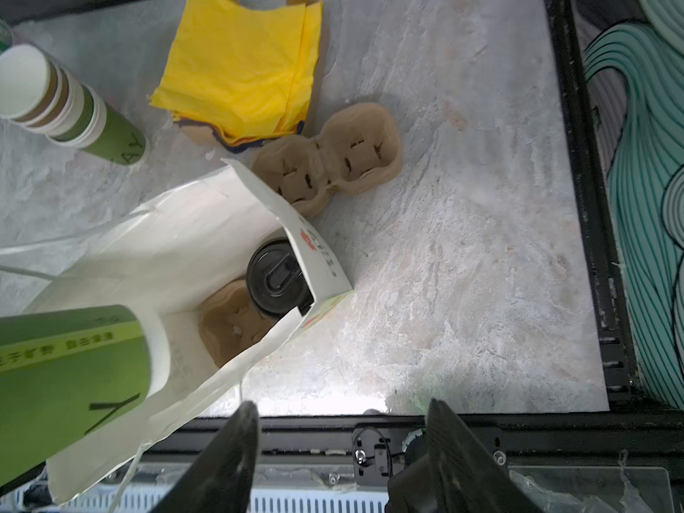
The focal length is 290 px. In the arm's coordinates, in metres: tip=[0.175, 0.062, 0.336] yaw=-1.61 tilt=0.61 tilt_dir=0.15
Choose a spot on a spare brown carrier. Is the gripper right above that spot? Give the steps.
Spare brown carrier: at (332, 154)
Going straight down, the gripper lands at: (367, 322)
Gap right in the picture ≈ -0.047 m
Gap up in the picture ≈ 0.221 m
Picture right, in the arm's axes = (cos(yaw), sin(yaw)) = (cos(-1.61), sin(-1.61)) = (-0.039, -0.999)
Picture up, in the arm's axes = (-sin(yaw), cos(yaw)) = (0.999, -0.039)
Move = gap right × picture right + gap up × picture up = -0.047 × (-0.039, -0.999) + 0.221 × (0.999, -0.039) = (0.223, 0.038) m
Goal = tip + move = (0.175, 0.062) + (0.223, 0.038) = (0.398, 0.100) m
Length of the move = √(0.223² + 0.038²) = 0.226 m
Lined up (within 0.02 m)? 0.226 ≥ 0.02, so no
